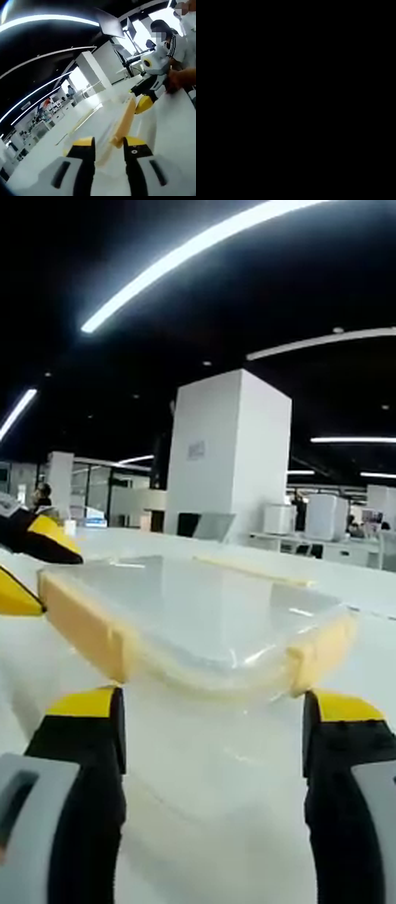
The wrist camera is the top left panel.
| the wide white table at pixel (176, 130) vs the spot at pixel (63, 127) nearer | The wide white table at pixel (176, 130). |
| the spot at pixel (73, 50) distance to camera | 12 feet. |
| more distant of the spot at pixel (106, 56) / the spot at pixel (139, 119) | The spot at pixel (106, 56). |
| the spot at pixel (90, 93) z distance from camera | 11 feet. |
